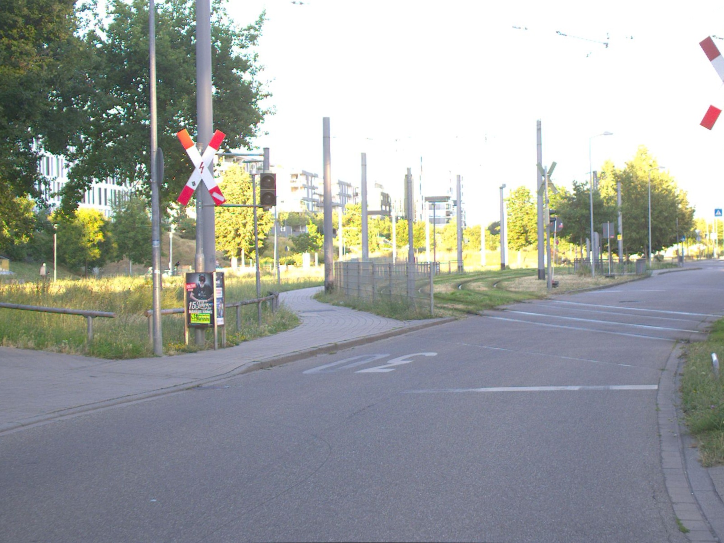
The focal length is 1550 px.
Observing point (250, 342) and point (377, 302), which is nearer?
point (250, 342)

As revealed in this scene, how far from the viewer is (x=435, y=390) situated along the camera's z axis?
19.1 meters

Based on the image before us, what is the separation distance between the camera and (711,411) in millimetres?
13323

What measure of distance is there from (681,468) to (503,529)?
2946mm

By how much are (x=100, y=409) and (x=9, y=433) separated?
275cm

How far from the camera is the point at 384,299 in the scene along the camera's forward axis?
44.2 m

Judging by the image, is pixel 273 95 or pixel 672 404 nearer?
pixel 672 404

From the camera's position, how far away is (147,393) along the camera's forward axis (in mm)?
19472

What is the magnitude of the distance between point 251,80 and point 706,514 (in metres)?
39.9

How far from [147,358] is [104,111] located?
25.8 metres

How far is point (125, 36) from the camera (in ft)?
150

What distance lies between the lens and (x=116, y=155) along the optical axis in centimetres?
4682

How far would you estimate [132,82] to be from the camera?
46303 millimetres

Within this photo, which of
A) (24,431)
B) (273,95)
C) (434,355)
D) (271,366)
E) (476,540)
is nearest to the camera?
(476,540)

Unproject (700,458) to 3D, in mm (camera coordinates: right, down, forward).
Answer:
(2592, 1418, 11866)

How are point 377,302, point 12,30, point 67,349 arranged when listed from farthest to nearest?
point 377,302 > point 12,30 > point 67,349

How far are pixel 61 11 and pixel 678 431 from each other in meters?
22.8

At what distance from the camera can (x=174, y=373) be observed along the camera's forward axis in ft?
72.7

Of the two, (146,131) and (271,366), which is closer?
(271,366)

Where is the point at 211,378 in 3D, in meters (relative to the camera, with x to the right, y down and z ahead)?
(-2.10, 1.49, 21.72)

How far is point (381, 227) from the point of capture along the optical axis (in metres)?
75.2

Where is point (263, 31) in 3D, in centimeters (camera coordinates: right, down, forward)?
(-304, -731, 4764)

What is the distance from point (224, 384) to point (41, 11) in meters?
14.9
